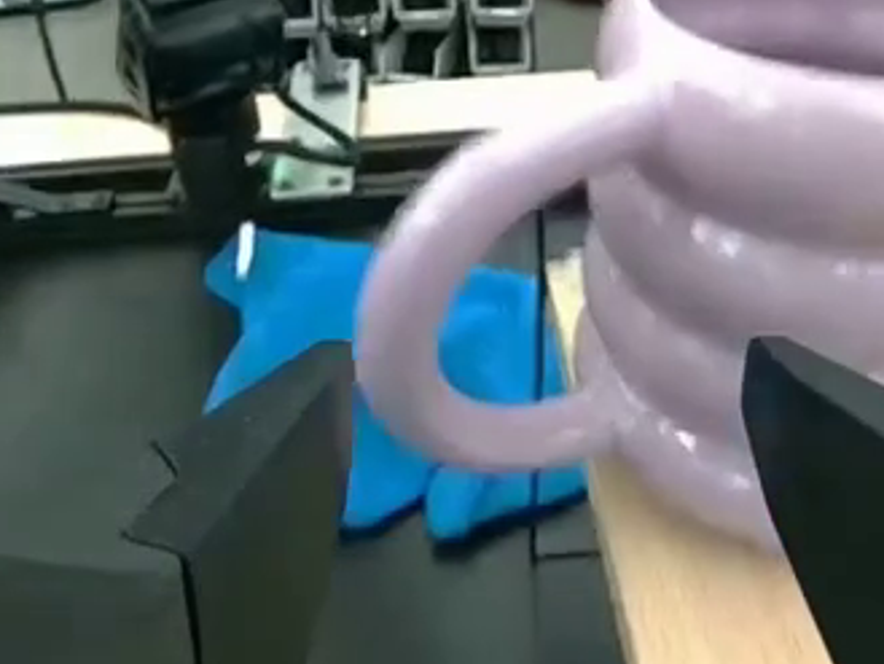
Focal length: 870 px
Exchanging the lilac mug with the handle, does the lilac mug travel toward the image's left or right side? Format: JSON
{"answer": "left"}

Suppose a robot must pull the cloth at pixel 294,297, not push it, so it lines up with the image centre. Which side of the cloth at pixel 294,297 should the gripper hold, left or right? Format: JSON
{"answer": "right"}

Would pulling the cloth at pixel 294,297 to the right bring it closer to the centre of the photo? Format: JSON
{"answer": "yes"}

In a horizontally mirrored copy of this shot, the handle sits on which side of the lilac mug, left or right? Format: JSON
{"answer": "right"}

